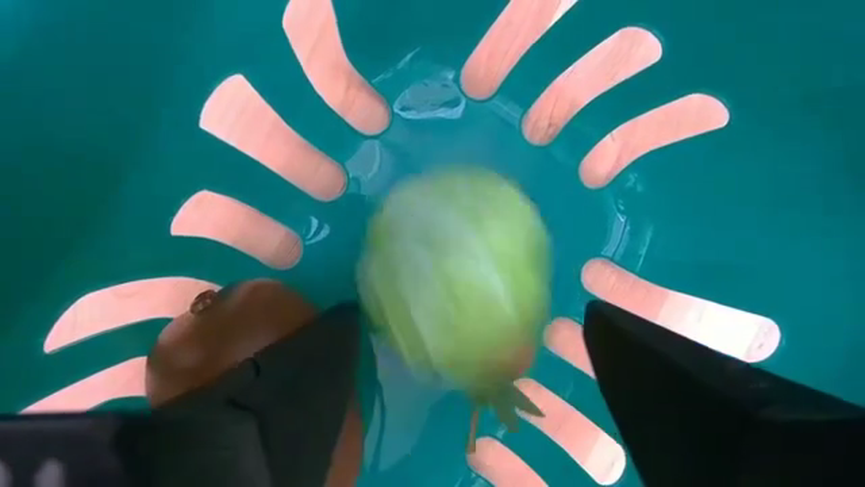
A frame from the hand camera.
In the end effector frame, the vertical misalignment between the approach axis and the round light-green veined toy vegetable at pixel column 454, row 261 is 0.7 inches up.
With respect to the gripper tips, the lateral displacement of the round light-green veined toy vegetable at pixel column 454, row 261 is 0.2 inches to the left.
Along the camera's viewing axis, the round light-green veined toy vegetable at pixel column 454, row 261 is 3.9 inches out.
